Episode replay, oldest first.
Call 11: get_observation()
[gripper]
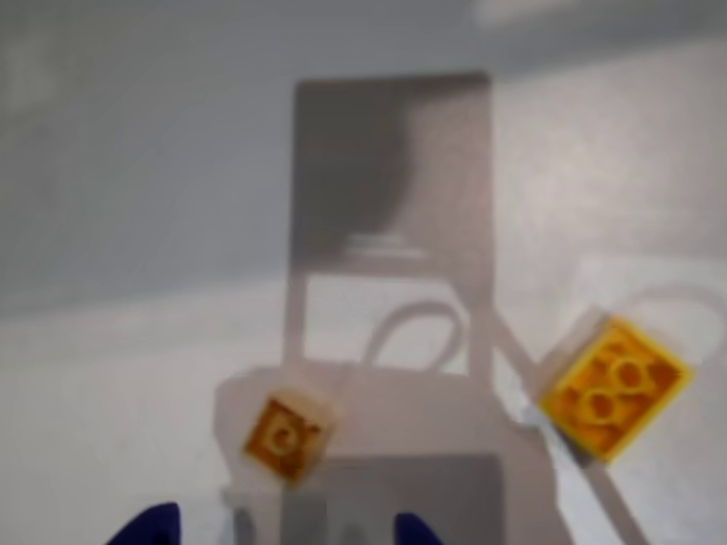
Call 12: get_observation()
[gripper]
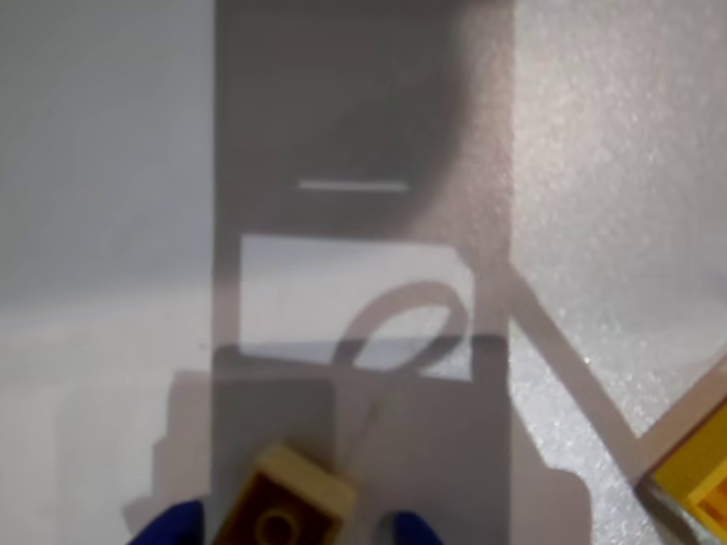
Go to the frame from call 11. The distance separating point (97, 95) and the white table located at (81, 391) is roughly 106 mm.
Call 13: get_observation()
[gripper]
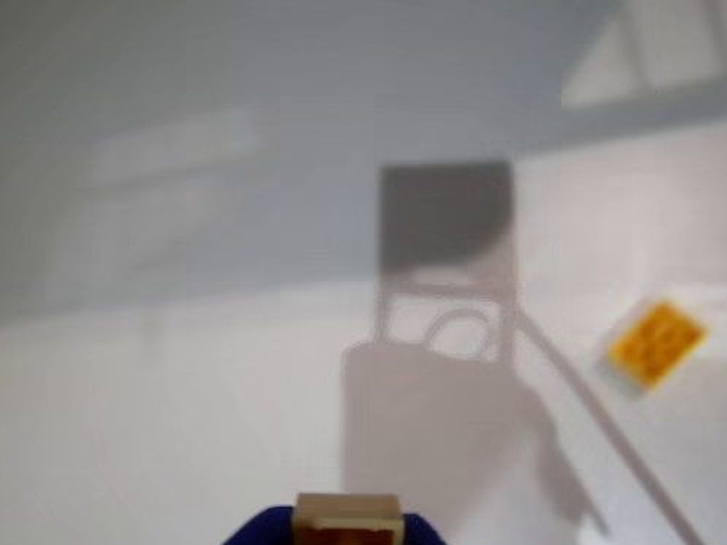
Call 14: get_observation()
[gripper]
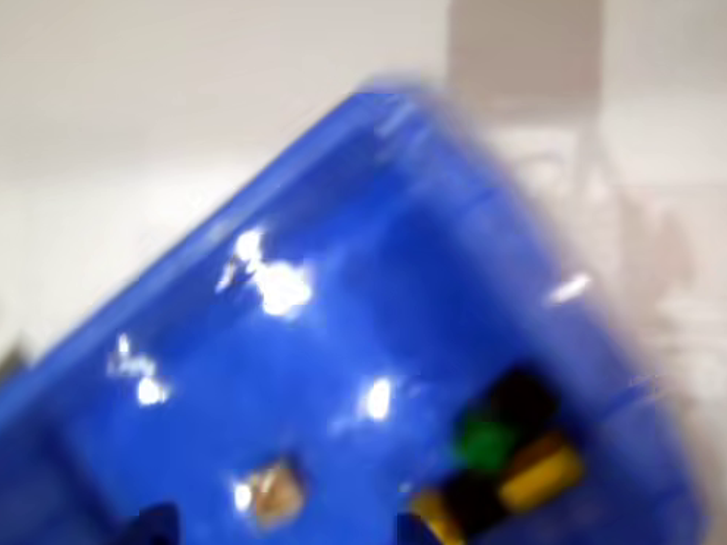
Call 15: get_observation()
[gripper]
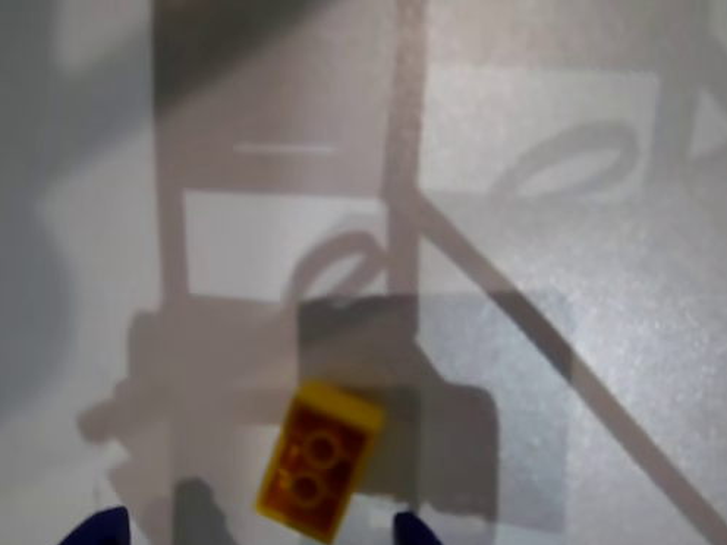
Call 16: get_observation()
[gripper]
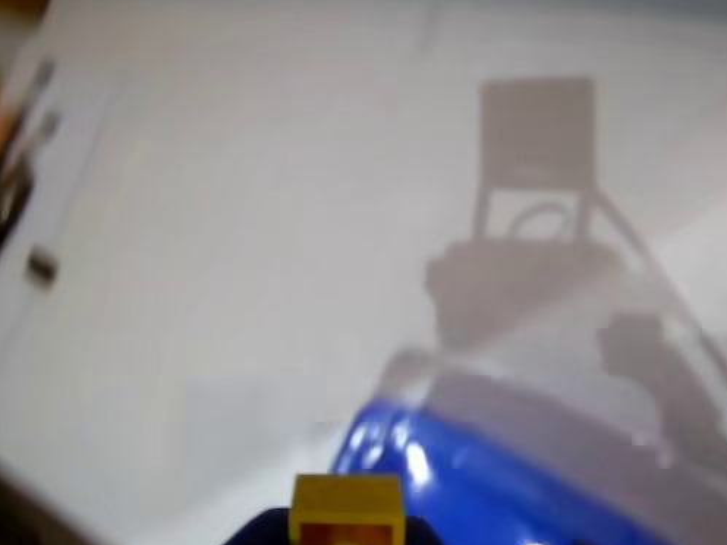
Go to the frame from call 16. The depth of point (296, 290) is 318 mm.
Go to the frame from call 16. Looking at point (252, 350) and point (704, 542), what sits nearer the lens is point (704, 542).
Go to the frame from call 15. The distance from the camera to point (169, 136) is 136 mm.
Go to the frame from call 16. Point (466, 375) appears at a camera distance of 273 mm.
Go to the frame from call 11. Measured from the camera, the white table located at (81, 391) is 179 mm away.
